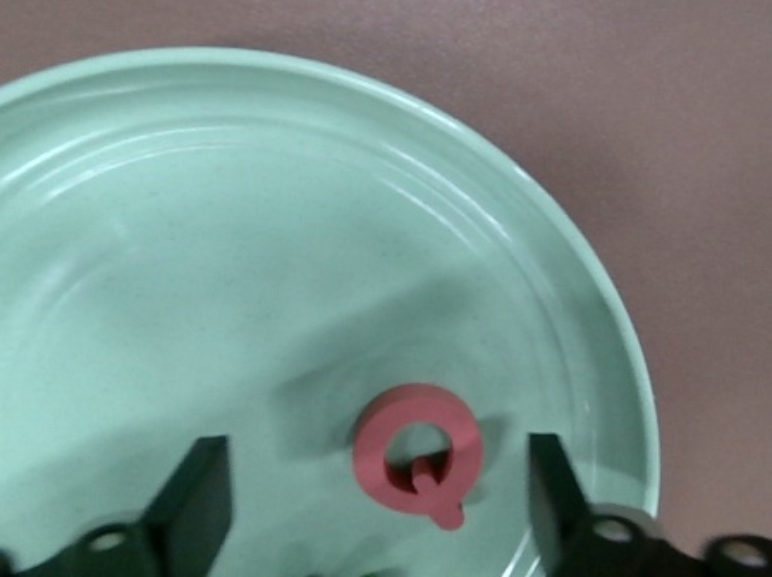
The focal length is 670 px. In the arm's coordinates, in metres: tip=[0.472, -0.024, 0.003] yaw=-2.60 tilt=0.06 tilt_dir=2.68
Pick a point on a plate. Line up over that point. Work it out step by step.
Plate: at (140, 253)
Spot straight below the gripper: (378, 455)
Error right in the picture ≈ -0.056 m
Error up in the picture ≈ 0.051 m
Picture right, in the arm's axes = (cos(yaw), sin(yaw)) = (cos(-2.60), sin(-2.60)) = (-0.857, -0.516)
Picture up, in the arm's axes = (-sin(yaw), cos(yaw)) = (0.516, -0.857)
Move = error right × picture right + error up × picture up = -0.056 × (-0.857, -0.516) + 0.051 × (0.516, -0.857) = (0.074, -0.015) m
Goal = tip + move = (0.472, -0.024) + (0.074, -0.015) = (0.546, -0.039) m
Length of the move = √(0.074² + (-0.015)²) = 0.076 m
Already lined up (within 0.02 m)? 0.076 ≥ 0.02, so no
